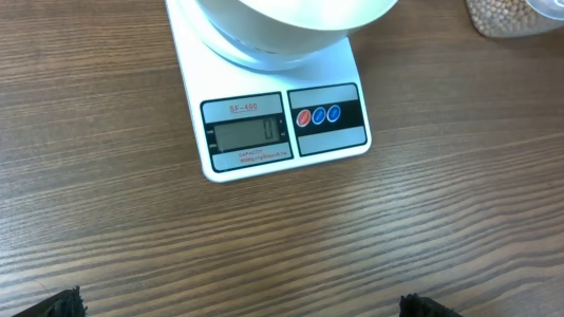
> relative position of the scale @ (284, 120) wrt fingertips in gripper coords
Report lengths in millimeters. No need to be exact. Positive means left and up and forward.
[-27, 1, 203]
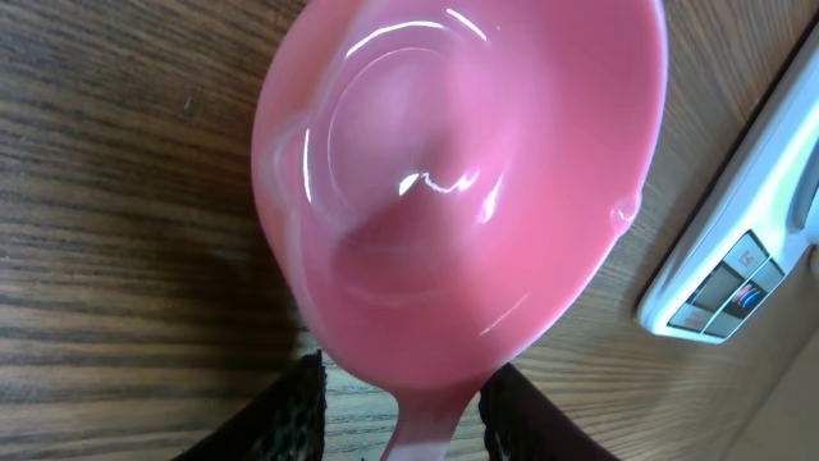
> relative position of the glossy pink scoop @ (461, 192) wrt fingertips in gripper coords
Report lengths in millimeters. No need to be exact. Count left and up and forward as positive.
[-12, 39, 17]
